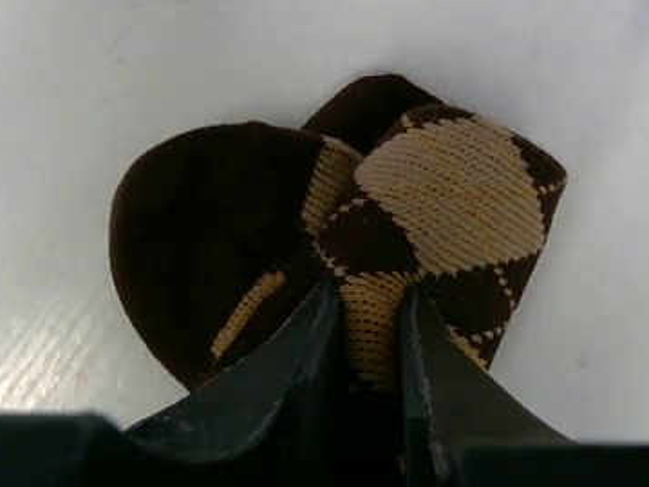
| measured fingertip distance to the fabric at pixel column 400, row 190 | 2.5 centimetres |
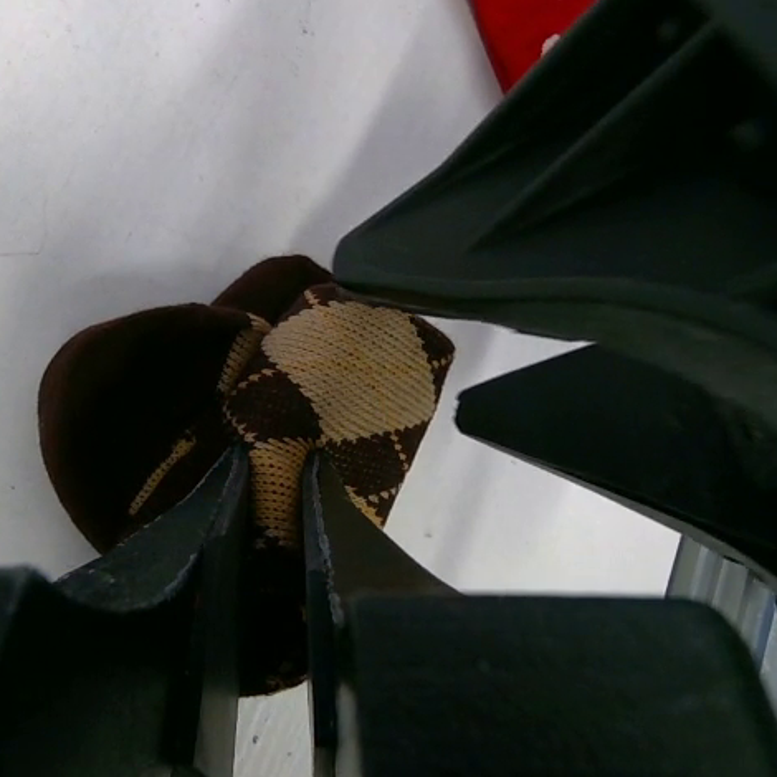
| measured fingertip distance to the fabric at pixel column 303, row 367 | 2.4 centimetres |
